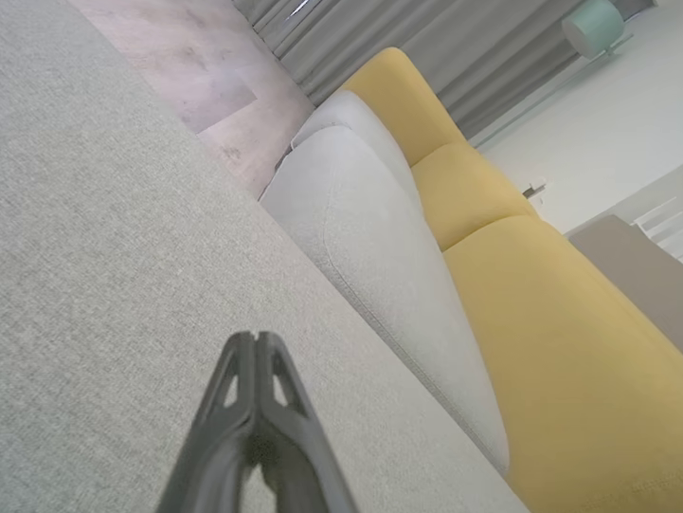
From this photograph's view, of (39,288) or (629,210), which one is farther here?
(629,210)

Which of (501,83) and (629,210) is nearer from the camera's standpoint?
(629,210)

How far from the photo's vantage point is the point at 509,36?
3.468 m

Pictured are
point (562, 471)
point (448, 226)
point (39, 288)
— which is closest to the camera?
point (39, 288)

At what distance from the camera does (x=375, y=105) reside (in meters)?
2.775

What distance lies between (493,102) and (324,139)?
262.4 centimetres

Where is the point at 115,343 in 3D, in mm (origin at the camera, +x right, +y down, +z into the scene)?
(-92, 35, 175)

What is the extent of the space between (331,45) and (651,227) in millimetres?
2429

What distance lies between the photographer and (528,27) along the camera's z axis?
11.326 ft

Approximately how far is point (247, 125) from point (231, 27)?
1.200 m

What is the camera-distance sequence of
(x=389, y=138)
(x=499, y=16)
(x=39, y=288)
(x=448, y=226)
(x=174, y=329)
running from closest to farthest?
(x=39, y=288) → (x=174, y=329) → (x=448, y=226) → (x=389, y=138) → (x=499, y=16)

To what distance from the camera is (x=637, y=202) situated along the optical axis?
1.923 metres

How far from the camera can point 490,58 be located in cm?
352.1

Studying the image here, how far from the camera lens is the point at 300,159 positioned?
1.246 m

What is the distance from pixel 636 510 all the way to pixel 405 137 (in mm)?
2319

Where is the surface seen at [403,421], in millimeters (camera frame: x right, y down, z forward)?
(49, 131, 370)

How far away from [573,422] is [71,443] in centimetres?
93.2

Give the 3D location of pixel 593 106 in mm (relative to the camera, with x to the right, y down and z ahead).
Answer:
(1298, -774, 2767)

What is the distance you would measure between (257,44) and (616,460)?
9.886 feet

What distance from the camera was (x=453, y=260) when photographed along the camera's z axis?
167.4 centimetres

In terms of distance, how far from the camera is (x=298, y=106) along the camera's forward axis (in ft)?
10.021

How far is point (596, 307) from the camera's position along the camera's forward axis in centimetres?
111.1

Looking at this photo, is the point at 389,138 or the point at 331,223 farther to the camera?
the point at 389,138
